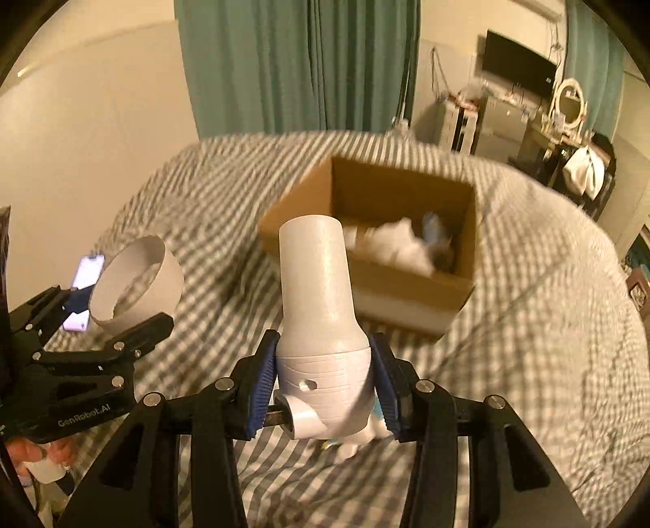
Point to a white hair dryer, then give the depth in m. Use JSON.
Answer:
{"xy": [321, 316], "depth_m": 0.100}

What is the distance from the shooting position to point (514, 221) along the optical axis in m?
0.338

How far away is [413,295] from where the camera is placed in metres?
0.217

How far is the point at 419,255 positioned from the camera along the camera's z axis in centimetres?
28.1

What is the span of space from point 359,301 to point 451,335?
0.125m

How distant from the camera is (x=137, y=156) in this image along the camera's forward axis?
53.0cm

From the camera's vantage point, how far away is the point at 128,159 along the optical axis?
0.499m

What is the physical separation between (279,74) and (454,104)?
1288 mm

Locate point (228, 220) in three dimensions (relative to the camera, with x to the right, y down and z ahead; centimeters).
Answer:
(-16.0, -8.6, 38.9)

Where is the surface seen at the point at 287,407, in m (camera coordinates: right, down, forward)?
(-0.015, 0.054, 0.089)

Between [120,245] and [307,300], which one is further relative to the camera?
[120,245]

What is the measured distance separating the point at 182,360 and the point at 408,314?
258mm

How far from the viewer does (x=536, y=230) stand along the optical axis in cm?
30.3

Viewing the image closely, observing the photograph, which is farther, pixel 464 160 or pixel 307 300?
pixel 464 160

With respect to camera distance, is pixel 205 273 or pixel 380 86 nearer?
pixel 205 273

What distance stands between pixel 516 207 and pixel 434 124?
198.0cm

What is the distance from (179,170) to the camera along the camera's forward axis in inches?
19.71

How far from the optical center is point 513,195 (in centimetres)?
41.4
